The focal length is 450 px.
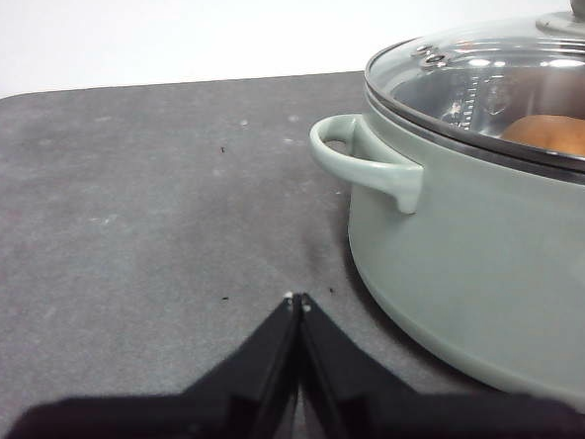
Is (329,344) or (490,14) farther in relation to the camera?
(490,14)

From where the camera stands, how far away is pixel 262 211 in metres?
0.40

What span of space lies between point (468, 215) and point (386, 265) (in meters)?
0.07

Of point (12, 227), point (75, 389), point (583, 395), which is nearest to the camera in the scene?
point (583, 395)

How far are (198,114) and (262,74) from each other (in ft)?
0.66

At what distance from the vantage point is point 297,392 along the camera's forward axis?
12.8 centimetres

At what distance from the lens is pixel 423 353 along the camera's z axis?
265 millimetres

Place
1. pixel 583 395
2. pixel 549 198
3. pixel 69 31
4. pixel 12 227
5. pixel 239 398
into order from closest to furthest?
1. pixel 239 398
2. pixel 549 198
3. pixel 583 395
4. pixel 12 227
5. pixel 69 31

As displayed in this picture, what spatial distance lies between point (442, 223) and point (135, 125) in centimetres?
48.8

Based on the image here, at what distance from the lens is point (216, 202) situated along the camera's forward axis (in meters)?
0.42

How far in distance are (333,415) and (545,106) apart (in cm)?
32.6

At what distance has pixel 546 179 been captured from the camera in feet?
0.54

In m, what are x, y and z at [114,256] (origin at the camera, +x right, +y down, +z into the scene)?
(-0.139, 0.029, 0.353)

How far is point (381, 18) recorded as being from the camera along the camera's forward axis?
749 mm

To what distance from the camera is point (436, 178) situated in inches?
7.66

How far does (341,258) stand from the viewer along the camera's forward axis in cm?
34.2

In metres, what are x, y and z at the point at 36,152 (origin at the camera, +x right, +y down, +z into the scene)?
(-0.295, -0.077, 0.522)

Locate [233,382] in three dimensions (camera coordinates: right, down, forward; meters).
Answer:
(-0.011, 0.030, 0.083)

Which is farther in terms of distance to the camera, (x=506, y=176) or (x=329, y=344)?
(x=506, y=176)

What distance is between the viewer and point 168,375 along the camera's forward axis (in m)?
0.26

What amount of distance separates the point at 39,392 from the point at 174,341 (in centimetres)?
7.6

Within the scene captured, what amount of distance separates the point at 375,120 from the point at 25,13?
0.66m

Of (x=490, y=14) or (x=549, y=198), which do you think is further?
(x=490, y=14)
